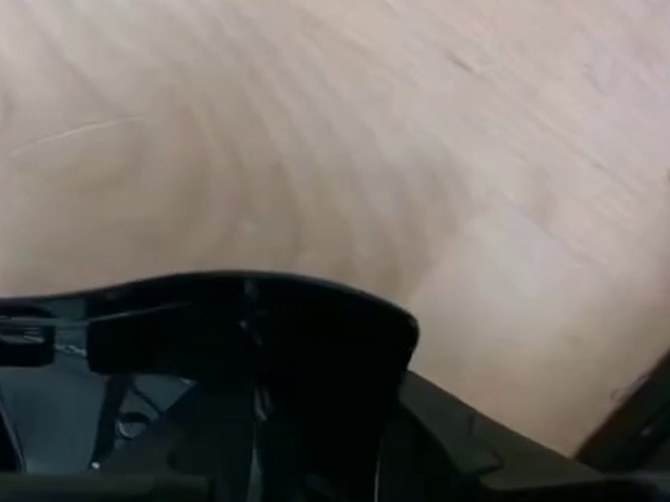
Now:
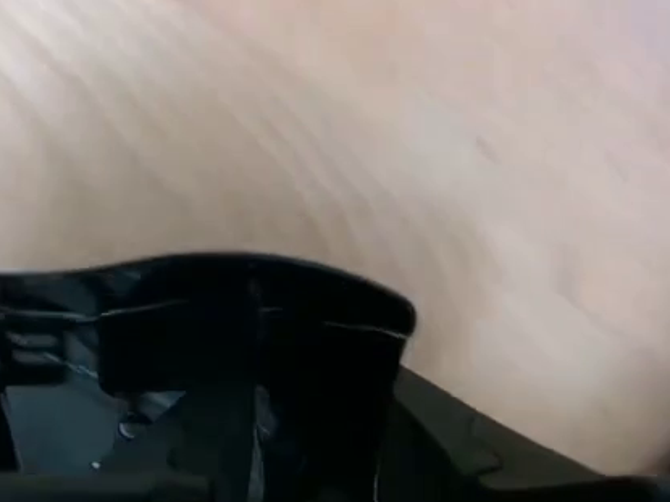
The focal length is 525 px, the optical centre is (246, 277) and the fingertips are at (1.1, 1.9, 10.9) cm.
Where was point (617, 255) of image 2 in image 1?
[595, 180]
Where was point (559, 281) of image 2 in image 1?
[531, 206]
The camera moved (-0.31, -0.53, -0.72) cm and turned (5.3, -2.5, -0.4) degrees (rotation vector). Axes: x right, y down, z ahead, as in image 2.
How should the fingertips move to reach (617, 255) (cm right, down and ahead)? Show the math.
In image 1: (595, 180)
Lens distortion: small, but the shift is too small to rely on once the turn is undone
Depth ≈ 11.5 cm
Right of the camera = (x - centre x) · depth / focal length = (617 - 246) · 11.5 / 525 = 8.1 cm
Down from the camera = (y - centre y) · depth / focal length = (255 - 277) · 11.5 / 525 = -0.5 cm
Offset = (right, down, depth) - fingertips = (8.1, -0.5, 11.5) - (1.1, 1.9, 10.9) = (7.0, -2.4, 0.6) cm
Between the fingers? no
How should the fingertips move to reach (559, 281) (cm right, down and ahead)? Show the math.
In image 1: (531, 206)
Lens distortion: small
Without the rotation = (531, 206) rotated by (-5.3, 2.5, 0.4) degrees = (559, 256)
Shift in y = 256 - 281 = -25 px
Pixels from centre = 256 - 277 = -21 px
Depth = (focal length · move down - pixels from centre · move ahead) / shift = (525 · (-0.53) - (-21) · (-0.72)) / (-25) = (-278.25 - 15.12) / (-25) = -293.37 / (-25) = 11.7 cm
Right of the camera = (x - centre x) · depth / focal length = (559 - 246) · 11.7 / 525 = 7.0 cm
Down from the camera = (y - centre y) · depth / focal length = (281 - 277) · 11.7 / 525 = 0.1 cm
Offset = (right, down, depth) - fingertips = (7.0, 0.1, 11.7) - (1.1, 1.9, 10.9) = (5.9, -1.8, 0.8) cm
Between the fingers? no
